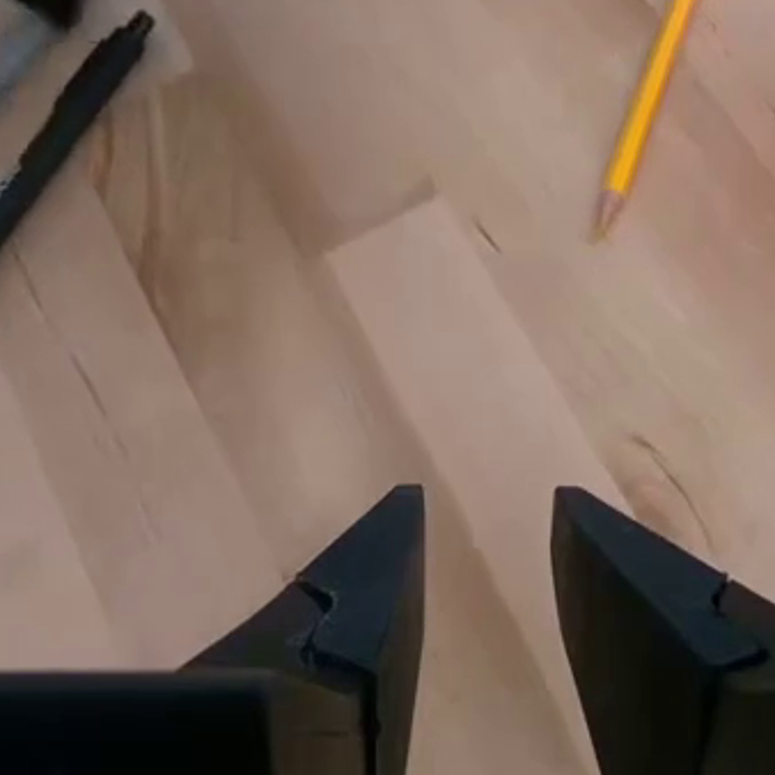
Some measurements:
Prompt: Suppose the picture is reflected across a vertical line. Would the yellow pencil at pixel (677,19) then sit to the left or right of the black pen at pixel (97,81)?
Response: left

Prompt: After a horizontal mirror of the image, is the yellow pencil at pixel (677,19) found to the left or right of the black pen at pixel (97,81)?
Response: left

